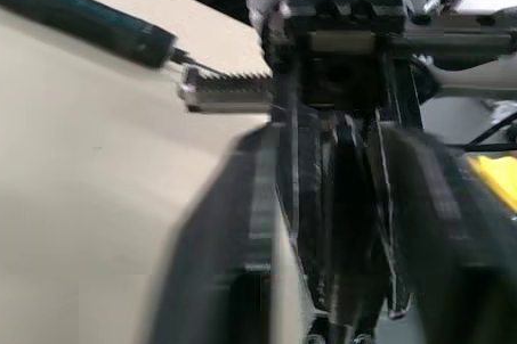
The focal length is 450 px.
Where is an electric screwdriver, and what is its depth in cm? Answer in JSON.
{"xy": [82, 19], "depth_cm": 42.7}
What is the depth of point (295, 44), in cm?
13.0
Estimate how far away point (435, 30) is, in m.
0.135
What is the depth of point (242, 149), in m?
0.083
